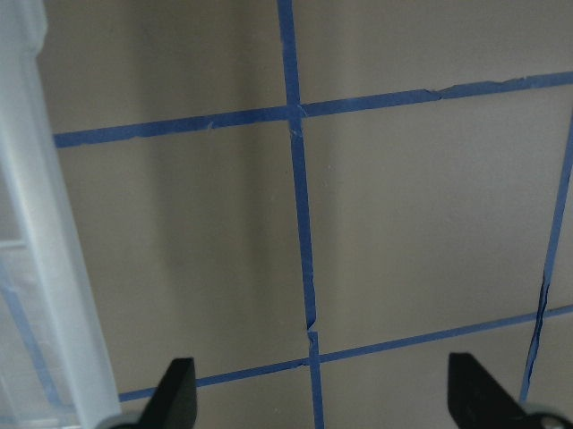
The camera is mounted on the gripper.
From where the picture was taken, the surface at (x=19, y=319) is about 337 millimetres away.
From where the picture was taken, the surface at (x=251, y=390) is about 408 millimetres away.
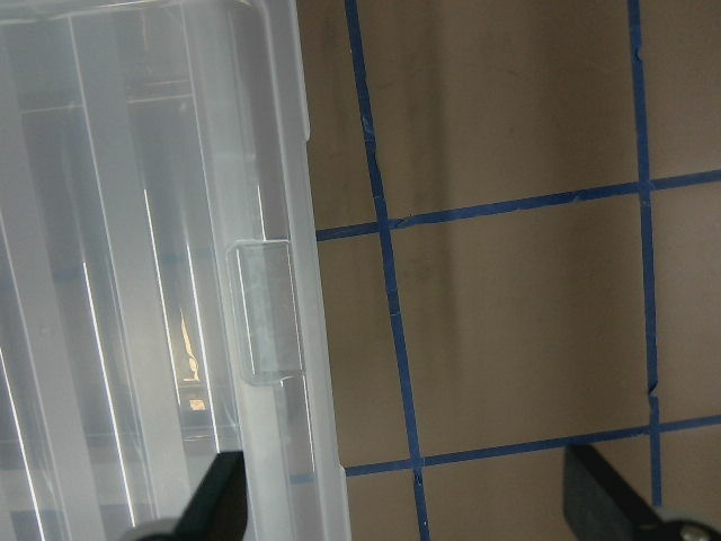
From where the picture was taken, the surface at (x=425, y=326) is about 495 millimetres away.
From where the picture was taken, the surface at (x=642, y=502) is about 114 millimetres away.
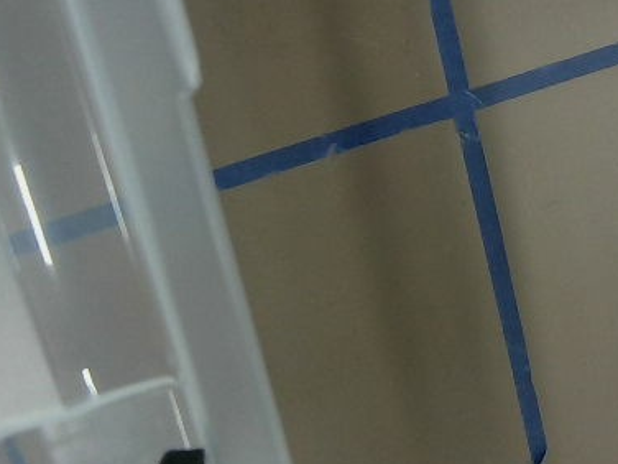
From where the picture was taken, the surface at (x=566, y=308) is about 377 millimetres away.
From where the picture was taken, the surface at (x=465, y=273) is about 362 millimetres away.
